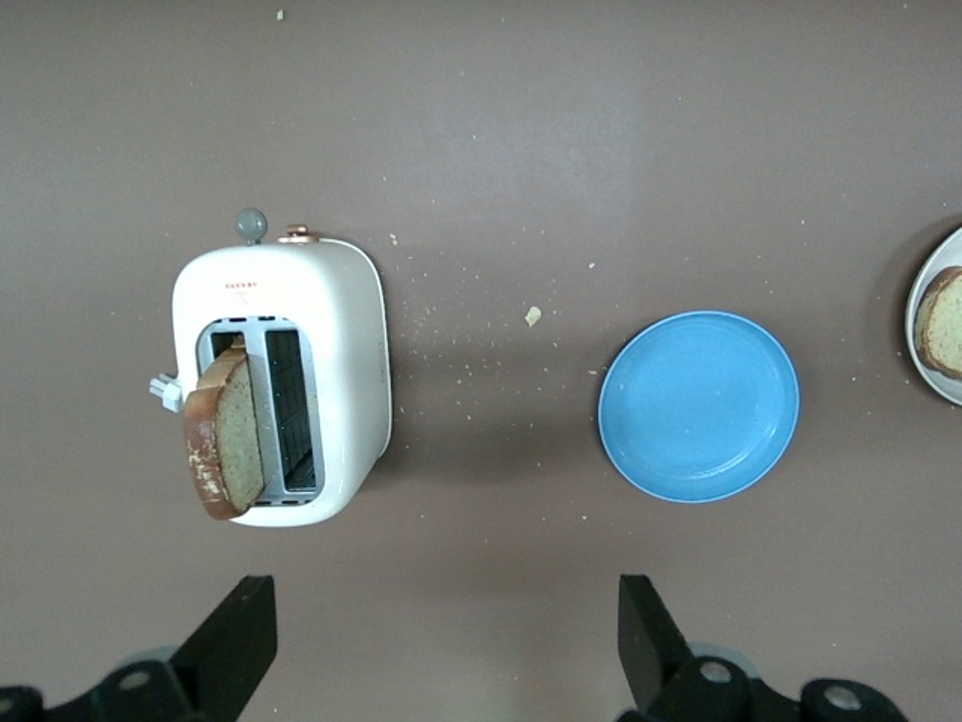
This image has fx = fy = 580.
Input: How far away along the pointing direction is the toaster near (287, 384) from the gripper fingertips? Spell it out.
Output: thirty-one centimetres
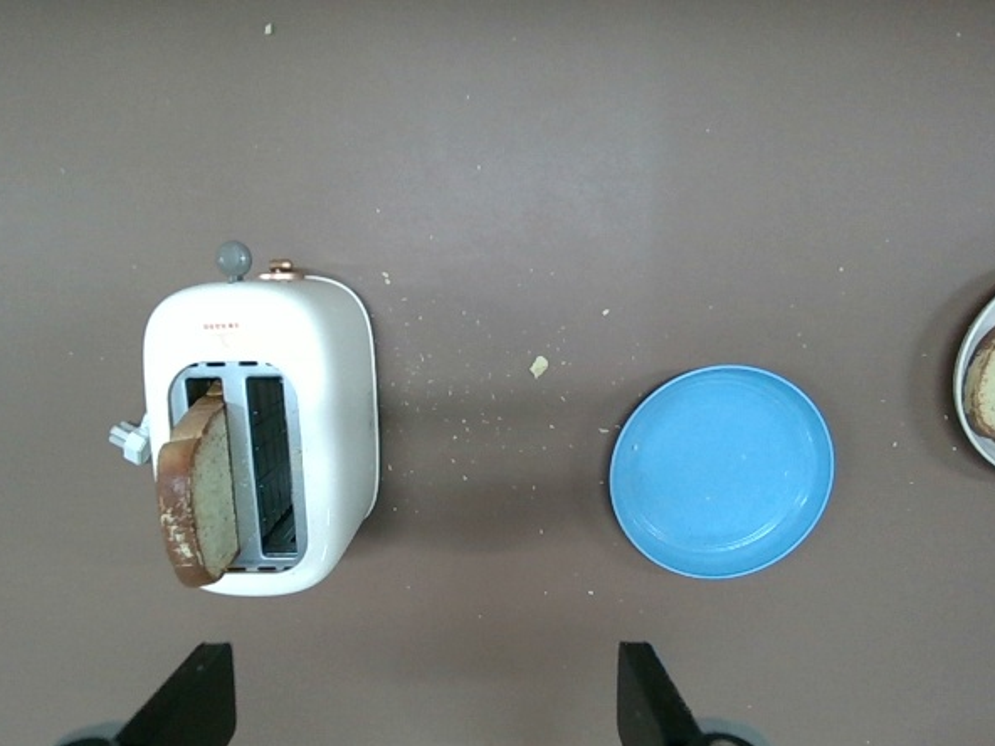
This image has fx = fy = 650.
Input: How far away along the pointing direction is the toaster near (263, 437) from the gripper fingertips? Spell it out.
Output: thirty-two centimetres
